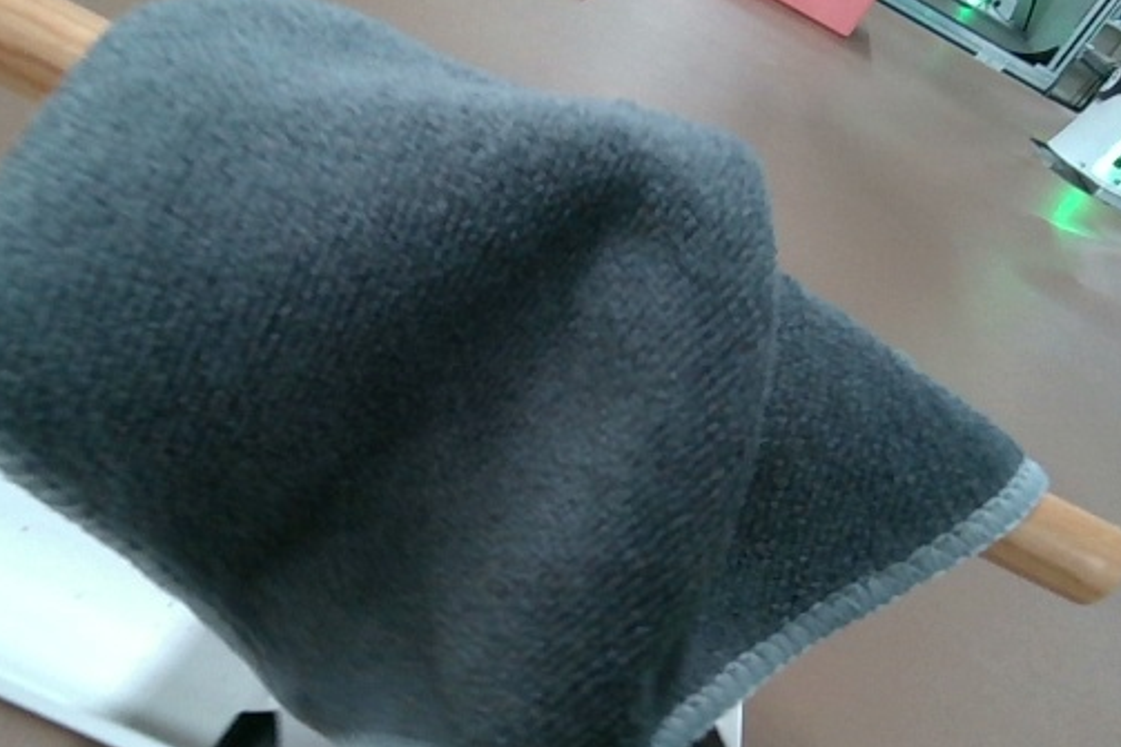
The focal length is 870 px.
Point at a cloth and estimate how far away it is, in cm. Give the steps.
Pixel: (391, 386)
Opposite edges: (79, 65), (790, 656)
Span in pixels = sqrt((790 - 79)^2 + (656 - 65)^2) = 925 px
True span: about 12.6 cm
Depth = focal length * true span / span in pixels = 870 * 12.6 / 925 = 11.9 cm
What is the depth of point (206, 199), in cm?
10.2
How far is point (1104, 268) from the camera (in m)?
0.890
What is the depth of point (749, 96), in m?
0.815
